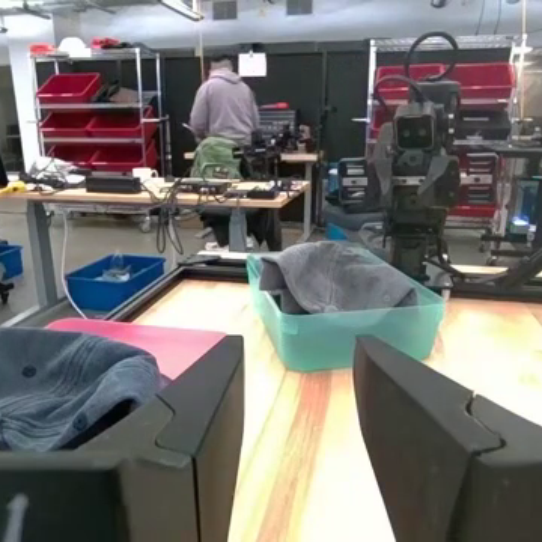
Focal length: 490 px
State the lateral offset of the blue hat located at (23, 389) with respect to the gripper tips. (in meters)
0.181 to the left
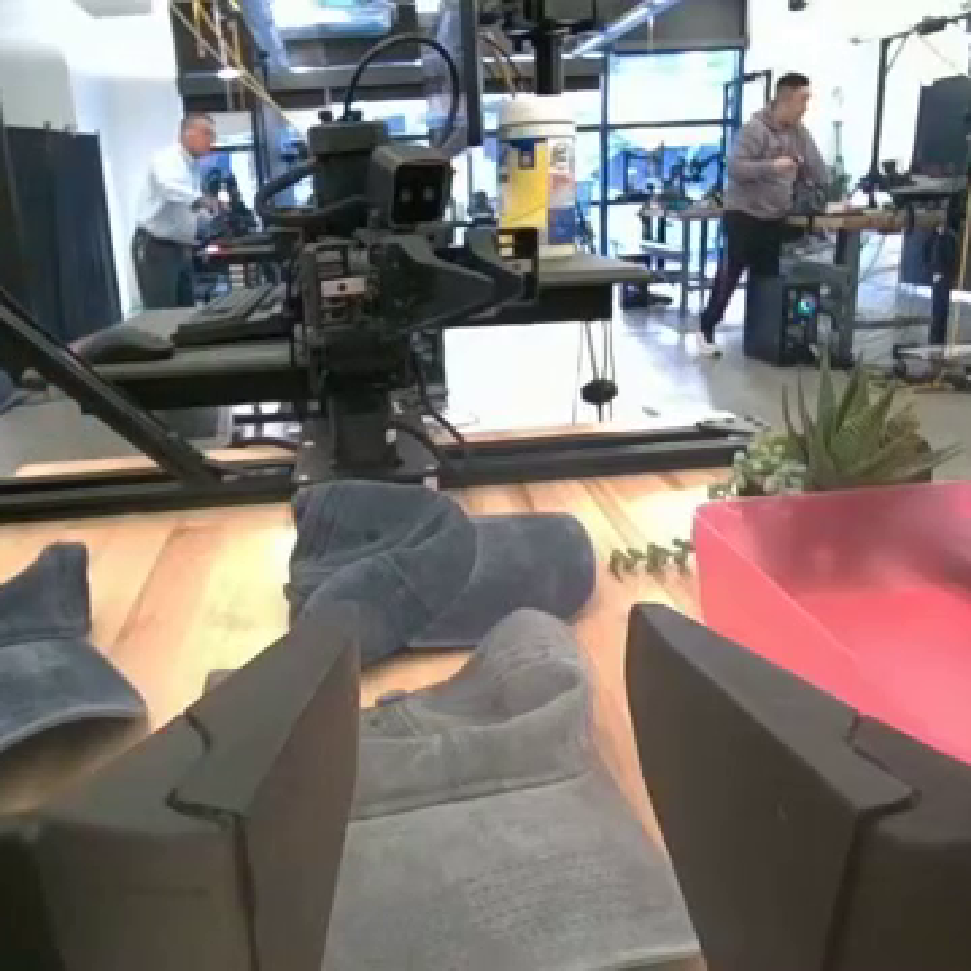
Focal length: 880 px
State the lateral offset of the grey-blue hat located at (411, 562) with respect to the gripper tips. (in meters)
0.017 to the left
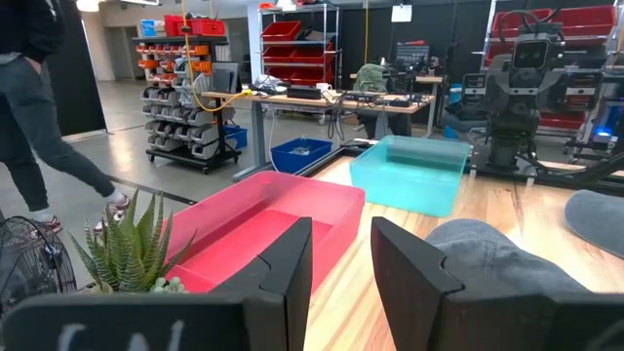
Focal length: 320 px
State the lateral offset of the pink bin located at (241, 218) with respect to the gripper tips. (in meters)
0.126 to the left
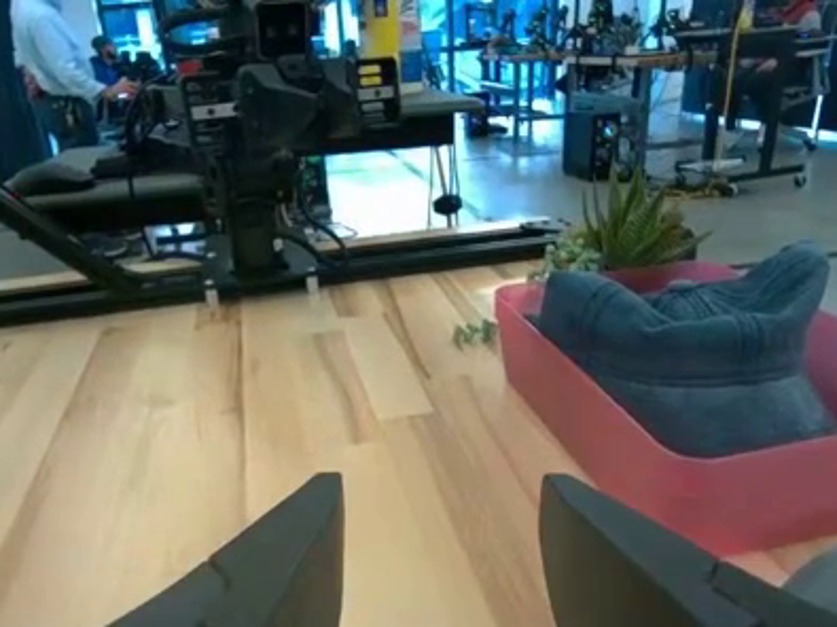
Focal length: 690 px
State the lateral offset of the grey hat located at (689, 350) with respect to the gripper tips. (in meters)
0.154 to the right
